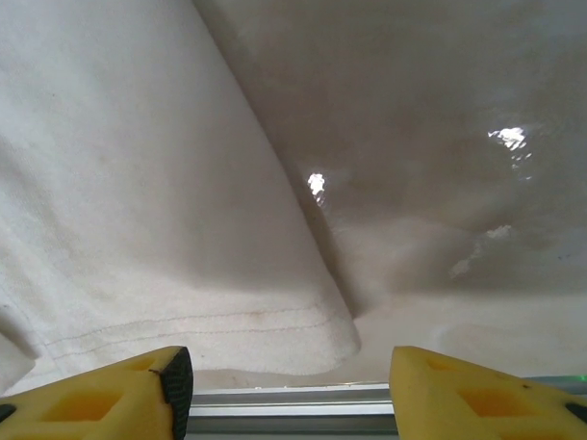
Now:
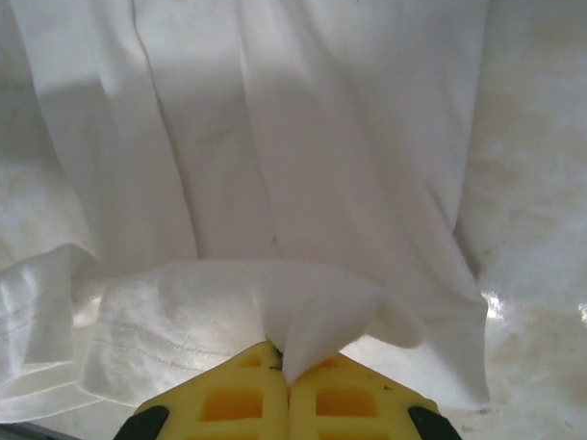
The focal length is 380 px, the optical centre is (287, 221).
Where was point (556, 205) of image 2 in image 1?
out of view
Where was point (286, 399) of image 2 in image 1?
on the gripper
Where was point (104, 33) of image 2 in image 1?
out of view
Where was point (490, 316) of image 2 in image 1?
out of view
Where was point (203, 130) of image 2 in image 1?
out of view
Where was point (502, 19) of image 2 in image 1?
out of view
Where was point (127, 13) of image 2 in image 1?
out of view
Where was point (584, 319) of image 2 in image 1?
out of view
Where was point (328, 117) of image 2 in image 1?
out of view
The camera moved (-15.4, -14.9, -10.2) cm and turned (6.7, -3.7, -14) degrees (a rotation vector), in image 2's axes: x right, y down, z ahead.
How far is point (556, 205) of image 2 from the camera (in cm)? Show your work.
Same point in image 1: out of view, so can't triangulate
Estimated depth ≈ 16.0 cm
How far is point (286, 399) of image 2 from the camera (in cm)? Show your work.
Same point in image 1: it moves with the camera, so can't triangulate
Estimated depth ≈ 6.6 cm
